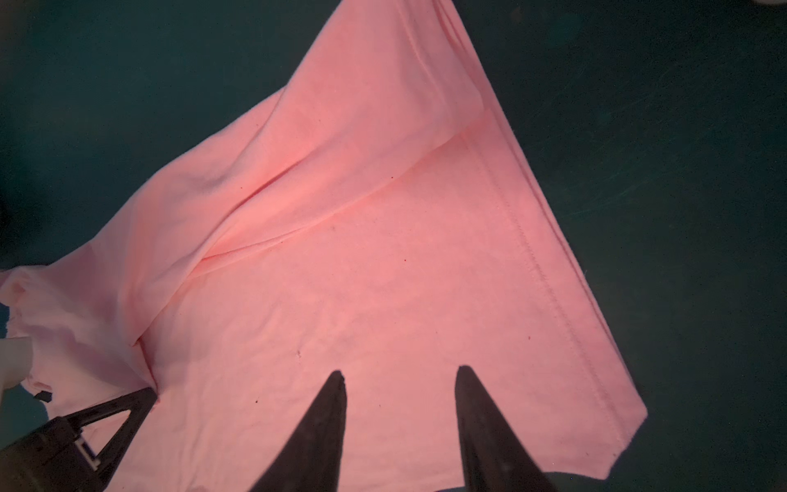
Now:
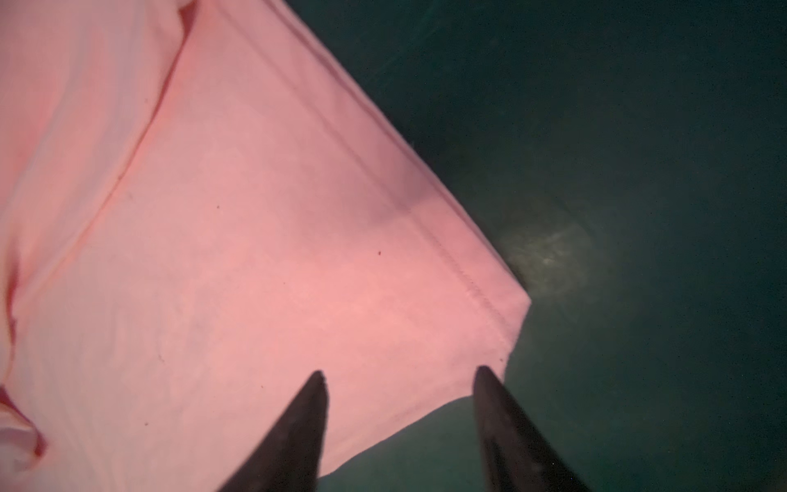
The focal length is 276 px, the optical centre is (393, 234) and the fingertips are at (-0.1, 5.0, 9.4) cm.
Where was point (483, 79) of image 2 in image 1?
[654, 247]
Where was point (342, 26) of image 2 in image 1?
[558, 178]
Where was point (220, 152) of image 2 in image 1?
[425, 224]
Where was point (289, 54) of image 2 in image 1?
[511, 182]
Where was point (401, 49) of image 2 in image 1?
[597, 206]
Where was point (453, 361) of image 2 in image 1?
[562, 440]
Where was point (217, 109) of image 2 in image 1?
[437, 196]
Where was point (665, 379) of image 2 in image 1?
out of view
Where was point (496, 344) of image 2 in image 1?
[612, 441]
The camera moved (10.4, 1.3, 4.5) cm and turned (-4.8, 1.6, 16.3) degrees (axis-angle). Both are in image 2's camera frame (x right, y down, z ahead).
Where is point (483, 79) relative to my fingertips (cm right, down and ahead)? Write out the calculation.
Same point in image 1: (654, 247)
Lens distortion: small
Without the rotation = (654, 247) rotated by (4.8, -1.6, -16.3) degrees = (633, 153)
Shift in x = 633 - 483 = 150 px
Pixels from centre = 633 - 393 = 240 px
Depth = (focal length × move right - pixels from centre × move ahead) / shift = (276 × 10.4 - 240 × 4.5) / 150 = (2870.4 - 1080) / 150 = 1790.4 / 150 = 11.9 cm
Right of the camera ≈ 3.9 cm
Down from the camera ≈ -6.3 cm
From the fingertips = (right, down, depth) - fingertips = (3.9, -6.3, 11.9) - (-0.1, 5.0, 9.4) = (4.0, -11.3, 2.5) cm
Would closing now pinch that exact spot? no
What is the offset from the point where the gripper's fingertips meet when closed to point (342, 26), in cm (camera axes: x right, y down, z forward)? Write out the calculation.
Same point in image 1: (558, 178)
Lens distortion: small
Without the rotation = (558, 178) rotated by (4.8, -1.6, -16.3) degrees = (526, 111)
Shift in x = 526 - 342 = 184 px
Pixels from centre = 526 - 393 = 133 px
Depth = (focal length × move right - pixels from centre × move ahead) / shift = (276 × 10.4 - 133 × 4.5) / 184 = (2870.4 - 598.5) / 184 = 2271.9 / 184 = 12.3 cm
Right of the camera ≈ -2.3 cm
Down from the camera ≈ -8.7 cm
From the fingertips = (right, down, depth) - fingertips = (-2.3, -8.7, 12.3) - (-0.1, 5.0, 9.4) = (-2.2, -13.7, 2.9) cm
Would closing now pinch that exact spot? no
